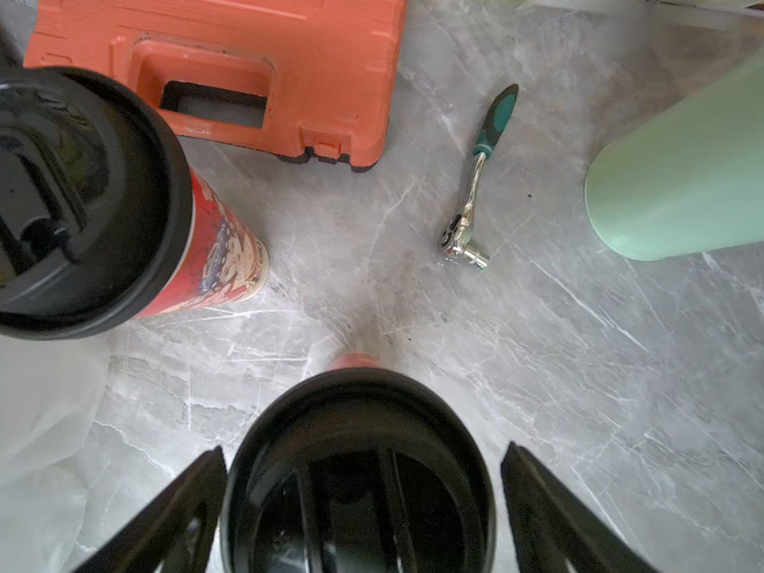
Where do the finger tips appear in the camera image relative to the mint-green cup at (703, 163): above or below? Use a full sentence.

The finger tips appear below the mint-green cup at (703, 163) in the camera image.

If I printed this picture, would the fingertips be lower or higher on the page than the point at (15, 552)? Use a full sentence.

The fingertips are higher in the picture.

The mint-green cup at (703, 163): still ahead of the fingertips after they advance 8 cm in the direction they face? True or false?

True.

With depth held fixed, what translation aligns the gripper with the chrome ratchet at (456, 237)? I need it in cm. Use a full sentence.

Getting the TCP in line with the chrome ratchet at (456, 237) takes 7.8 cm right and 0.5 cm up.

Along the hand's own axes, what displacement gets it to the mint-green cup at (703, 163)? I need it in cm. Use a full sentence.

The fingertips will meet the mint-green cup at (703, 163) after a gripper-frame move of 20.4 cm right, 6.4 cm up and 13.9 cm forward.

